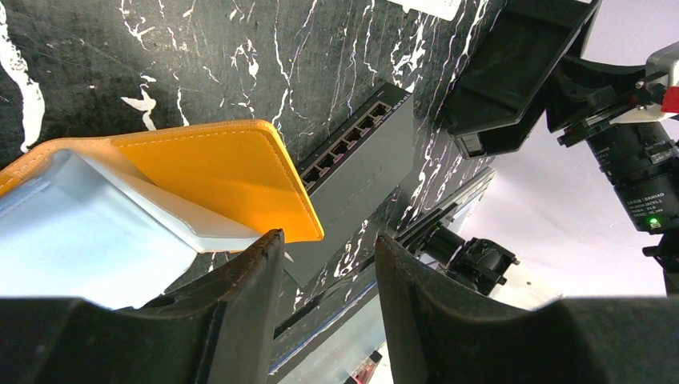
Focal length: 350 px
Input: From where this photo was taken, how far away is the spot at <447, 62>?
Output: The spot at <447, 62> sits about 33.5 cm away.
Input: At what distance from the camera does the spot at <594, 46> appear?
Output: 60.8 cm.
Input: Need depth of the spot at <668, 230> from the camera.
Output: It's 31.6 cm away.
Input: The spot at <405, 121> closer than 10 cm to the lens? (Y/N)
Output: N
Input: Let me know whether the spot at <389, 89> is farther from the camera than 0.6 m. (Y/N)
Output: N
